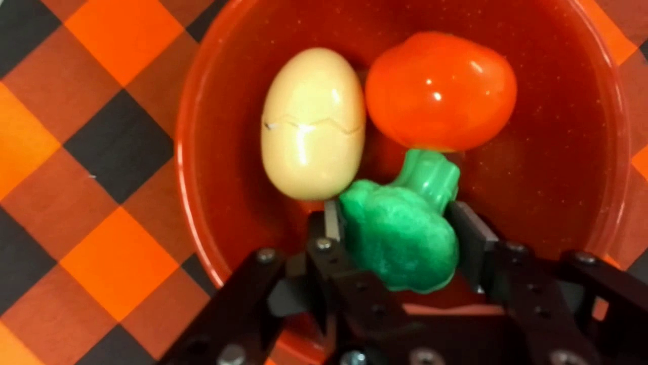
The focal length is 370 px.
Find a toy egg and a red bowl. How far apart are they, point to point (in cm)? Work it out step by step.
Toy egg: pixel (314, 126), depth ≈ 14.5 cm
Red bowl: pixel (189, 152), depth ≈ 14.6 cm
Gap across the image ≈ 5.0 cm
Depth gap = 14.6 − 14.5 = 0.1 cm
Total distance = √(gap across the image² + depth gap²) = √(5.0² + 0.1²) = 5.0 cm
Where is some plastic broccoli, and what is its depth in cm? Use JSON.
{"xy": [400, 238], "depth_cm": 14.4}
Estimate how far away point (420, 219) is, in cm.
14.5
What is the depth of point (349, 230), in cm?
15.6
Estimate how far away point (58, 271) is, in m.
0.191
